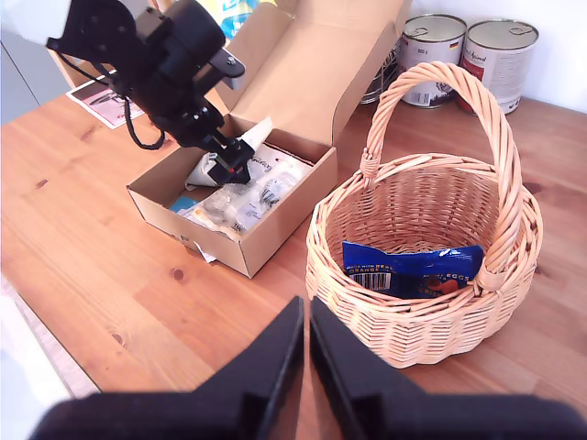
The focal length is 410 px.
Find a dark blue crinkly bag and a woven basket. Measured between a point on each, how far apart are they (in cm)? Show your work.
Dark blue crinkly bag: at (433, 274), depth ≈ 33.1 cm
Woven basket: at (418, 202), depth ≈ 47.8 cm
Difference across the image ≈ 7.2 cm
Depth difference = 47.8 − 33.1 = 14.7 cm
Distance = √(difference across the image² + depth difference²) = √(7.2² + 14.7²) = 16.4 cm
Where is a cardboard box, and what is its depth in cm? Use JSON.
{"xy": [313, 54], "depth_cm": 64.5}
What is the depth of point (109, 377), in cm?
43.6
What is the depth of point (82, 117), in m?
0.813
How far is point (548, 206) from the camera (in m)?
0.539
